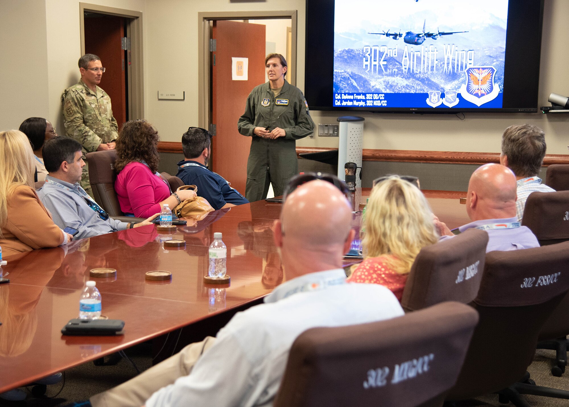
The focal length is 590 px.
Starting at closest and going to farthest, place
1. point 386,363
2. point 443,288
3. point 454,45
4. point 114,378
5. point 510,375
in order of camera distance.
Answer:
point 386,363 < point 443,288 < point 510,375 < point 114,378 < point 454,45

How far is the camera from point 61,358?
139cm

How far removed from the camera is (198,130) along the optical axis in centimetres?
418

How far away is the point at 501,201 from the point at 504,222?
8 centimetres

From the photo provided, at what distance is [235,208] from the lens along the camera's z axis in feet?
12.9

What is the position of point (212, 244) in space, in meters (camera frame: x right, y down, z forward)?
(-0.29, 0.17, 2.41)

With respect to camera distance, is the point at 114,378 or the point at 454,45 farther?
the point at 454,45

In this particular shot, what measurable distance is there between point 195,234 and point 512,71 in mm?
4049

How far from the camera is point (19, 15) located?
5.70 m

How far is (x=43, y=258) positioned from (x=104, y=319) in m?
0.95

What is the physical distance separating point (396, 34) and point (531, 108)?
1.50 m

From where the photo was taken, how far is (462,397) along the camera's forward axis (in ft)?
6.20

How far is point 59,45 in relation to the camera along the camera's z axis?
578cm

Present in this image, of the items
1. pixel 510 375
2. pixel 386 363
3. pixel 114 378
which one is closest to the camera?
pixel 386 363

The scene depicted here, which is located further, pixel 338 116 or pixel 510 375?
pixel 338 116

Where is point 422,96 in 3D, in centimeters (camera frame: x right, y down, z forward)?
(139, -107, 597)

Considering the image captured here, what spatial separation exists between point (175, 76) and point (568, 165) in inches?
177

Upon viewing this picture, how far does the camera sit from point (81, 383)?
2666 mm

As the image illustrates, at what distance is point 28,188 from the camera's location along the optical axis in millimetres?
2588

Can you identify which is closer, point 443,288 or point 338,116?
point 443,288

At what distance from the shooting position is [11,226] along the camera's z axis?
2.55 m

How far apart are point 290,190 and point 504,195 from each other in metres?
1.04

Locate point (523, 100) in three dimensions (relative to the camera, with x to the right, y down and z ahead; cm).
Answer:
(229, -99, 568)
